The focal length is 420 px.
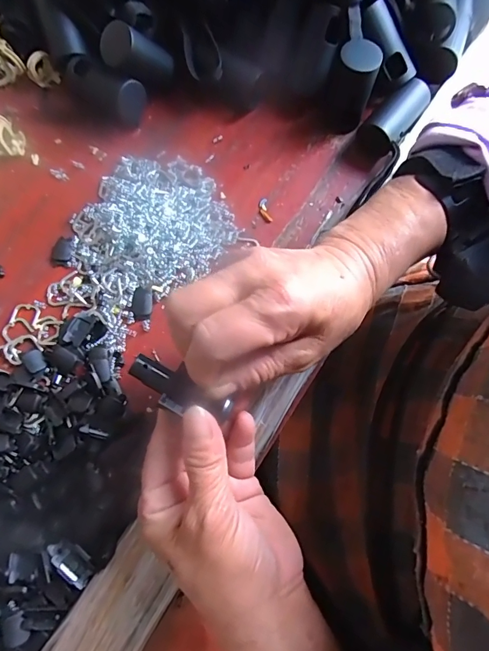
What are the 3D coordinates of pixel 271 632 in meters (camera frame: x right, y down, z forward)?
(0.011, 0.132, 0.180)

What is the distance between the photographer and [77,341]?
0.942 feet

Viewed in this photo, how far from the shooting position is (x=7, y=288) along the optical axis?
1.009ft

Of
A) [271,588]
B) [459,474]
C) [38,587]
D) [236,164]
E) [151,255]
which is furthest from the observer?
[236,164]

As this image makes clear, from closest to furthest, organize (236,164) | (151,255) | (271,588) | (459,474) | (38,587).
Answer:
(459,474)
(271,588)
(38,587)
(151,255)
(236,164)

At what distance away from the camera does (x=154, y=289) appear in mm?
306

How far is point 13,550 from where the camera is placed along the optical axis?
0.243 m

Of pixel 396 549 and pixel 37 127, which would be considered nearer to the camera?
pixel 396 549

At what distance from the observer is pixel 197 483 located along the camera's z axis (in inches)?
7.43

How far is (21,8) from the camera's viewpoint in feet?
1.103

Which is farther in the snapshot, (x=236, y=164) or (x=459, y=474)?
(x=236, y=164)

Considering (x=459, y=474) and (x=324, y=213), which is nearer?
(x=459, y=474)

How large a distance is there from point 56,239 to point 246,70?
0.688ft

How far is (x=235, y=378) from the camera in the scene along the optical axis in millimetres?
198

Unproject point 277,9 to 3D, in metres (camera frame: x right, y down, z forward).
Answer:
(0.026, -0.247, 0.327)

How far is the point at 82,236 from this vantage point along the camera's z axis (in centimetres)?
31.9

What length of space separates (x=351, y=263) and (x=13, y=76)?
1.138 feet

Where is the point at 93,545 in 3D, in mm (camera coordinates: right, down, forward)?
(-89, 130, 246)

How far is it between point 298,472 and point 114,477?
0.453 ft

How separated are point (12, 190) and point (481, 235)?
33.9 centimetres

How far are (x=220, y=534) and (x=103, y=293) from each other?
0.621 ft

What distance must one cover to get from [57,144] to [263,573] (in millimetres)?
345

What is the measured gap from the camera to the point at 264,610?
0.593 feet
